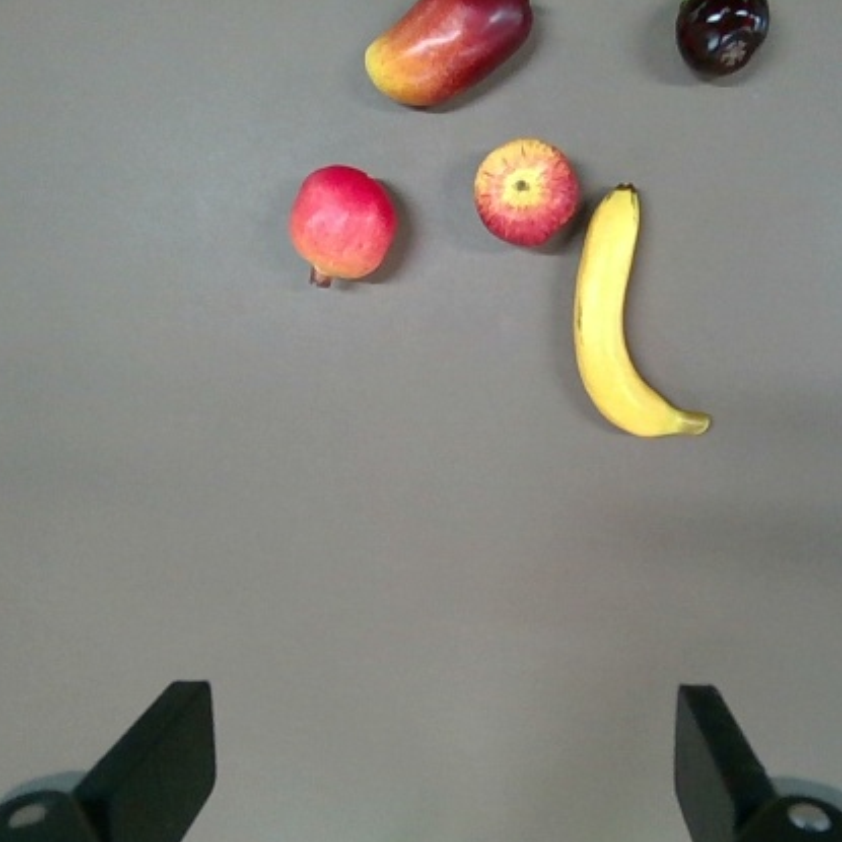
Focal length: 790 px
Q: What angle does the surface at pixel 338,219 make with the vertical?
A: 83°
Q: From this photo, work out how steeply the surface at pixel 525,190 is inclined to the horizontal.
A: 3°
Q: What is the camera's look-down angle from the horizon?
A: 75°
